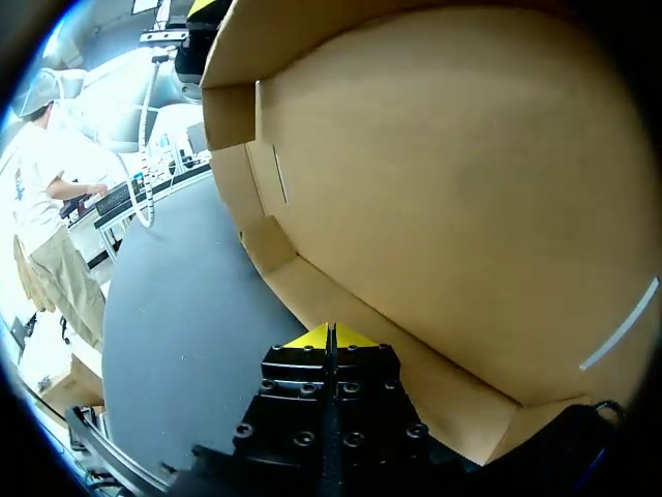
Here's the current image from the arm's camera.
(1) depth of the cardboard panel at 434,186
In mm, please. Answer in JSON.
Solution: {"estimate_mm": 59}
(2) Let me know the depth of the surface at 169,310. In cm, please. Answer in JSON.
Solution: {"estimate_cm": 13.1}
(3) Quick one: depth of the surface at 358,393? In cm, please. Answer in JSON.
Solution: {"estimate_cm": 6.1}
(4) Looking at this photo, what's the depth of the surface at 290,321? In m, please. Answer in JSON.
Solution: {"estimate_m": 0.123}
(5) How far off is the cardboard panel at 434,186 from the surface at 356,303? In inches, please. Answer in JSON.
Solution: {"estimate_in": 3.3}
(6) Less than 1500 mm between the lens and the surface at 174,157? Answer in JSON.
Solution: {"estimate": true}
